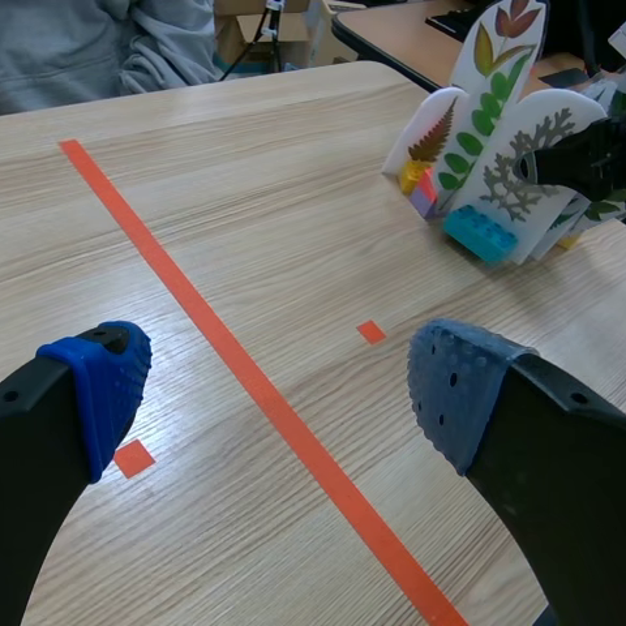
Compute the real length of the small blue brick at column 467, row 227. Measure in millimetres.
67 mm.
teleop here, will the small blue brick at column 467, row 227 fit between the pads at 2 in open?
Yes.
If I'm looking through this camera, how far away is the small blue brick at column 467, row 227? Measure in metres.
0.498 m.
